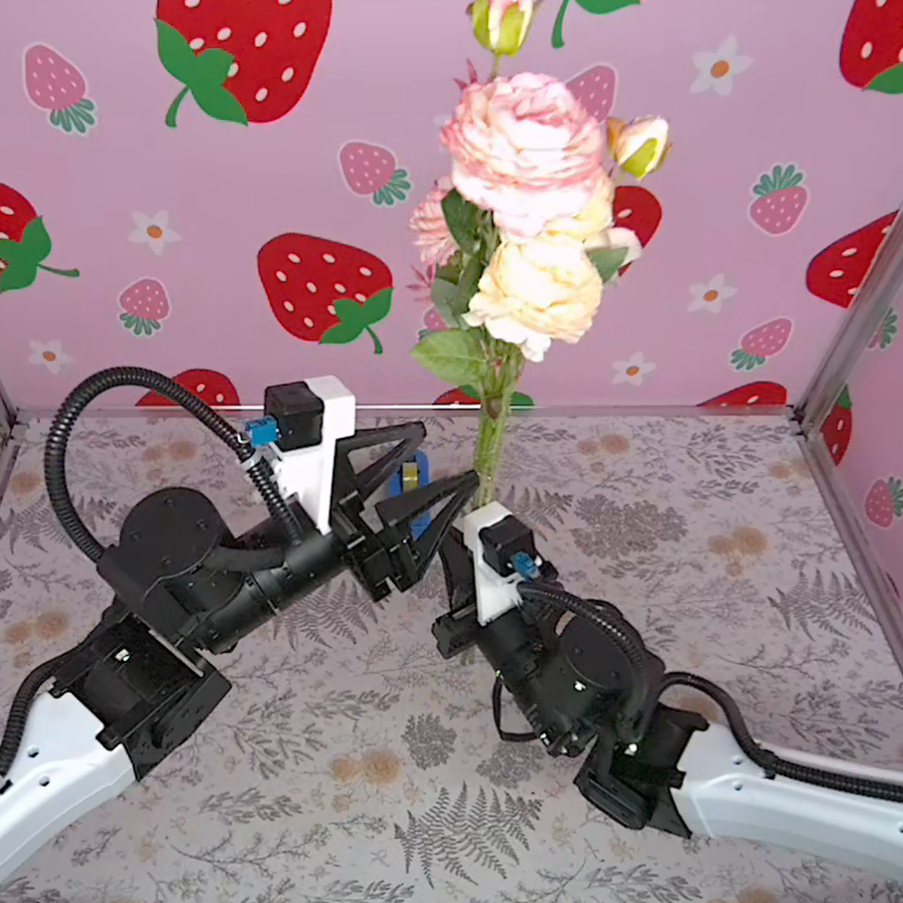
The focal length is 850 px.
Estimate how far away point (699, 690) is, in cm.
62.7
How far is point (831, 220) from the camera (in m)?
1.04
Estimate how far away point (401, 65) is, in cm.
90.0
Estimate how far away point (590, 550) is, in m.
1.08
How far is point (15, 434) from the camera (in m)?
1.23
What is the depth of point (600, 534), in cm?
110.2
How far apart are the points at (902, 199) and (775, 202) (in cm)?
15.0
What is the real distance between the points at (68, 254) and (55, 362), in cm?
18.8
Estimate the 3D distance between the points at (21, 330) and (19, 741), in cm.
80.3
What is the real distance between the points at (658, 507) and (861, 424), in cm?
31.0
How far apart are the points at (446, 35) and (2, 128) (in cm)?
49.4
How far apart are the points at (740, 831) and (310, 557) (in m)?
0.33
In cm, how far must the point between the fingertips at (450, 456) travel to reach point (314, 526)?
10.9
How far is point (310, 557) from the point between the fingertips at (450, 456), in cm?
12.0
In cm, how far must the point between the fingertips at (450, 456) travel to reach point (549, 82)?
24.2
